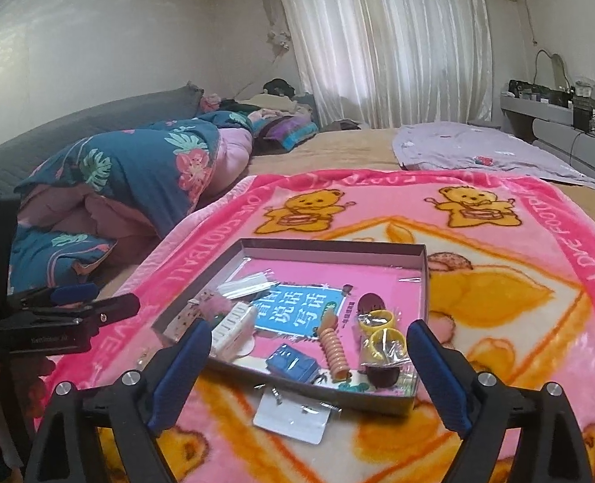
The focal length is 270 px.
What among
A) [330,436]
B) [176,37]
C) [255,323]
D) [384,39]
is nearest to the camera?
[330,436]

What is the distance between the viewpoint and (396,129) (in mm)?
1450

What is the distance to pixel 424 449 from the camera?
0.15 metres

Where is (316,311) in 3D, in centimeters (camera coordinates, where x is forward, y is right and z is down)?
(31.5, 2.3, 8.4)

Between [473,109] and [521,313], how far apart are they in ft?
9.05

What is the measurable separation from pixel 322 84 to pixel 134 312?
2.79 metres

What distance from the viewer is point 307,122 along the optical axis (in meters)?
1.53

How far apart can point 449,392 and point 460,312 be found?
242 mm

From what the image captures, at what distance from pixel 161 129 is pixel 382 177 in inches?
28.92

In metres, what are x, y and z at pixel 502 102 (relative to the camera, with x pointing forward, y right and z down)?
(1.885, 2.074, -1.467)

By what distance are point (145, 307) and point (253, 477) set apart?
344mm

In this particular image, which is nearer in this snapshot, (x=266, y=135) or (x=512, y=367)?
(x=512, y=367)

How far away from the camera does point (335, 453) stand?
16.5 centimetres

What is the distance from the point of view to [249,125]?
120.9 centimetres

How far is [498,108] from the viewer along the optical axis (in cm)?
196.5

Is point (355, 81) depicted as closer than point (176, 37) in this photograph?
No

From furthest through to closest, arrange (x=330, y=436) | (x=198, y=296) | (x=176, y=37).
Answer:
(x=176, y=37)
(x=198, y=296)
(x=330, y=436)

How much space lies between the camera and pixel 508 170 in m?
0.61

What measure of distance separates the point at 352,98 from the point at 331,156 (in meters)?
1.79

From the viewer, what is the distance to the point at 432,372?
0.273ft

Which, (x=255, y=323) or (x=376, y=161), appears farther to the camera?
(x=376, y=161)

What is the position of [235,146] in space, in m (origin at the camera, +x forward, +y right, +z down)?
(0.957, -0.236, -0.361)

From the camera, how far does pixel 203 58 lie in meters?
2.09
